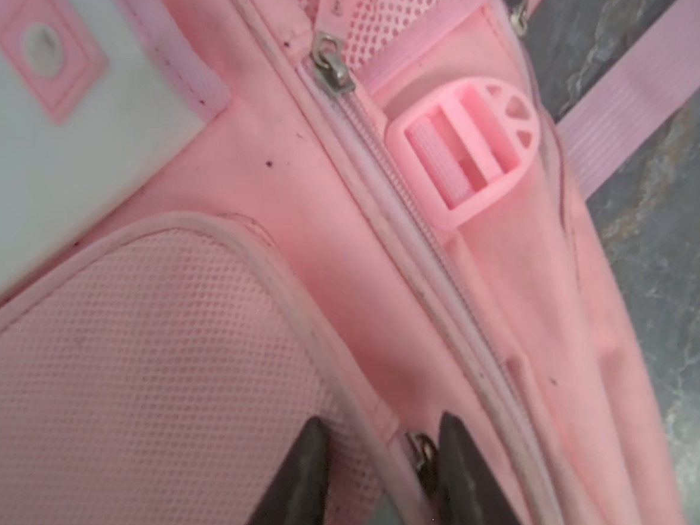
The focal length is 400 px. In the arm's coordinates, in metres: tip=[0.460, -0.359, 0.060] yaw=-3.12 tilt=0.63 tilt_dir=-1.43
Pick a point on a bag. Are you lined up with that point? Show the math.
Bag: at (199, 205)
Where the gripper would land, going straight down: (381, 436)
Error right in the image ~ -0.050 m
Error up in the image ~ 0.053 m
Image right, in the arm's axes = (cos(yaw), sin(yaw)) = (cos(-3.12), sin(-3.12)) = (-1.000, -0.022)
Image up, in the arm's axes = (-sin(yaw), cos(yaw)) = (0.022, -1.000)
Move = error right * image right + error up * image up = -0.050 * (-1.000, -0.022) + 0.053 * (0.022, -1.000) = (0.051, -0.052) m
Goal = tip + move = (0.460, -0.359) + (0.051, -0.052) = (0.511, -0.411) m
Distance to move = sqrt(0.051**2 + (-0.052)**2) = 0.073 m
Lined up (within 0.02 m)? 0.073 >= 0.02, so no
